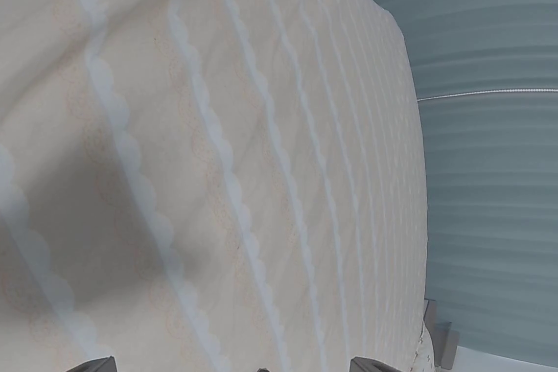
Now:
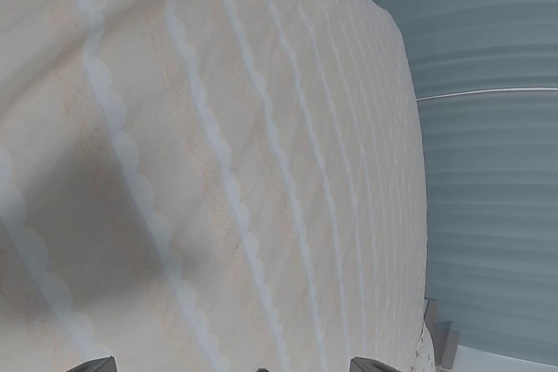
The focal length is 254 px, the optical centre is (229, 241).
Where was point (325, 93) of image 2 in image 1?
[326, 94]
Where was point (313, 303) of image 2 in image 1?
[314, 304]
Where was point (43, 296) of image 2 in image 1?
[45, 297]
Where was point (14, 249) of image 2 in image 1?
[17, 249]
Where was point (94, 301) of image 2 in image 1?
[96, 301]
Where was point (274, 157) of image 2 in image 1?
[276, 158]
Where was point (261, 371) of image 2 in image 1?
[262, 371]
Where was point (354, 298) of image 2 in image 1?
[354, 299]
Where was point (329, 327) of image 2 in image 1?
[329, 328]
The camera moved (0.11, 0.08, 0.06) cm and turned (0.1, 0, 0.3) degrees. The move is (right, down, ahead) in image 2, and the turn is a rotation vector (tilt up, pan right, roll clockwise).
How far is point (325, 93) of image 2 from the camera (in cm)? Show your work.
Same point in image 1: (326, 94)
Lens distortion: too large to triangulate
Depth by eye ≈ 30.3 cm
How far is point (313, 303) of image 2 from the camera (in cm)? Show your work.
Same point in image 1: (314, 304)
Lens distortion: small
Corrected for the turn = (314, 304) rotated by (-0.1, 0, -0.3) degrees = (314, 304)
Shift in x = 314 − 313 = 1 px, too small to triangulate
Depth by eye ≈ 31.9 cm
